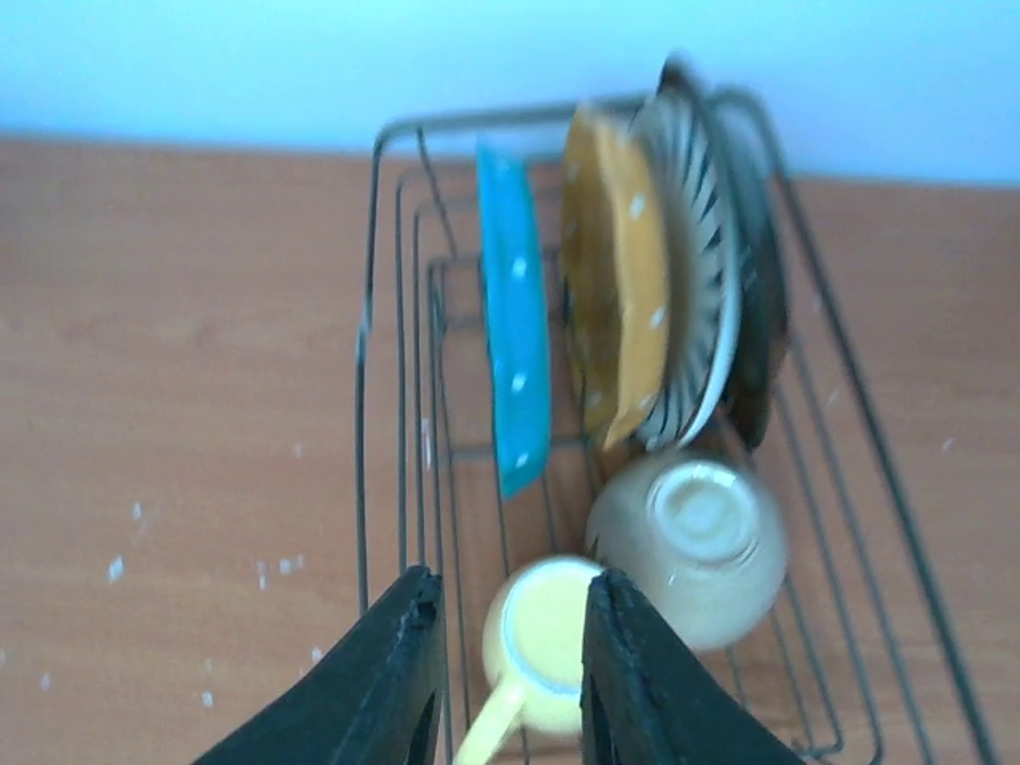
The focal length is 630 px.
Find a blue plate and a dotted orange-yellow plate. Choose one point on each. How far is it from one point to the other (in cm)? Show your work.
Blue plate: pixel (512, 247), depth: about 27.5 cm
Dotted orange-yellow plate: pixel (611, 215), depth: about 29.8 cm
Gap in the image plane: about 5.1 cm
Depth gap = 29.8 - 27.5 = 2.3 cm
Distance = sqrt(gap in the image plane^2 + depth gap^2) = sqrt(5.1^2 + 2.3^2) = 5.6 cm
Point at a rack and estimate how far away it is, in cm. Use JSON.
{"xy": [851, 678], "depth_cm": 36.0}
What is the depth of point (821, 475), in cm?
41.5
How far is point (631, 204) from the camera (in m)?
0.286
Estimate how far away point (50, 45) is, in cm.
50.7
